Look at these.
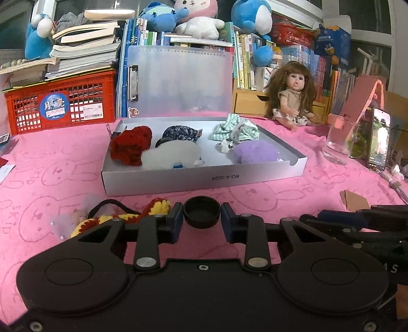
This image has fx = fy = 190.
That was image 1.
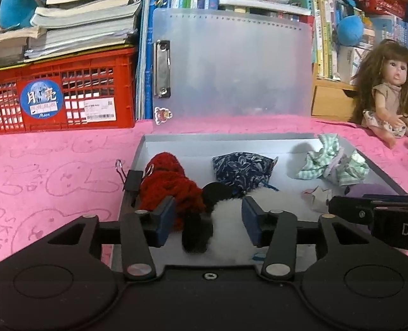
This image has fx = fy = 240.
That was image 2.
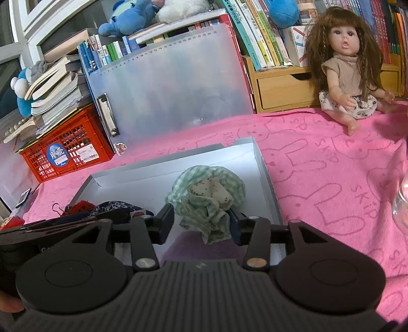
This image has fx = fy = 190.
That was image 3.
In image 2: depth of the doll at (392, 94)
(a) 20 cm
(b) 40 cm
b

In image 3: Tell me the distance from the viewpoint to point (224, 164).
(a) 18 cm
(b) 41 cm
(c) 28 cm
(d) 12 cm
c

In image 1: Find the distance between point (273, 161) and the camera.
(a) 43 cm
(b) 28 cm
b

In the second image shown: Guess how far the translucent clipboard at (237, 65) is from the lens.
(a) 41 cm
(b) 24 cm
a

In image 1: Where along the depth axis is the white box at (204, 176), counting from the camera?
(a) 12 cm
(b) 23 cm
b

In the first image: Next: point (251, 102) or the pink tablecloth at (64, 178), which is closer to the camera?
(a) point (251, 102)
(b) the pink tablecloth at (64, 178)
b

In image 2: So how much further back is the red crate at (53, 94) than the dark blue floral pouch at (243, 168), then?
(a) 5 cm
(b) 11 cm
b

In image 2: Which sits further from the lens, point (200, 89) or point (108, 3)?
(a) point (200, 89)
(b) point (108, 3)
a

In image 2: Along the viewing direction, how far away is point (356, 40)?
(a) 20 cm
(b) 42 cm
b

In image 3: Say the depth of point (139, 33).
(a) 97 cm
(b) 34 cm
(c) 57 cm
b

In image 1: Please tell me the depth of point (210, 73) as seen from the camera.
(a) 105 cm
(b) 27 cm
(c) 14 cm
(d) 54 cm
d

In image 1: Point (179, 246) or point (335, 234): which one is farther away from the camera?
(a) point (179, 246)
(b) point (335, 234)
a

